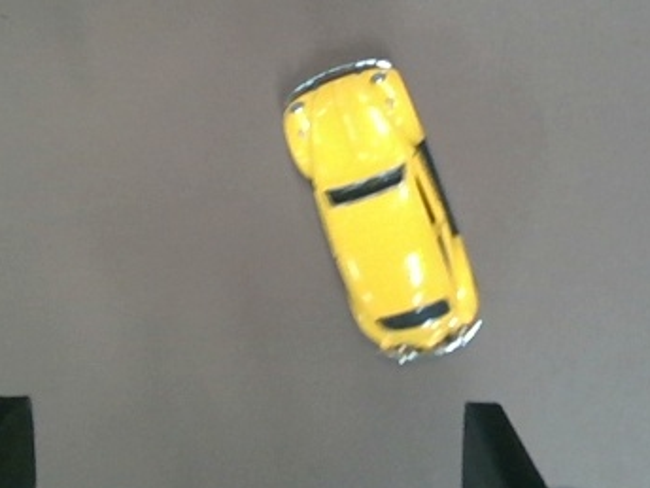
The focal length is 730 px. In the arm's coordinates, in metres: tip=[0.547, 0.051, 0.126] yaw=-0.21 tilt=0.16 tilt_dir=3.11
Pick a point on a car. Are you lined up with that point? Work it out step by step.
Car: pixel (386, 216)
Spot straight below the gripper: (322, 256)
Offset right in the picture ≈ 0.025 m
Offset up in the picture ≈ 0.026 m
Picture right, in the arm's axes = (cos(yaw), sin(yaw)) = (cos(-0.21), sin(-0.21)) = (0.978, -0.208)
Picture up, in the arm's axes = (-sin(yaw), cos(yaw)) = (0.208, 0.978)
Move = offset right × picture right + offset up × picture up = 0.025 × (0.978, -0.208) + 0.026 × (0.208, 0.978) = (0.030, 0.020) m
Goal = tip + move = (0.547, 0.051) + (0.030, 0.020) = (0.577, 0.071) m
Length of the move = √(0.030² + 0.020²) = 0.036 m
Lined up (within 0.02 m)? 0.036 ≥ 0.02, so no
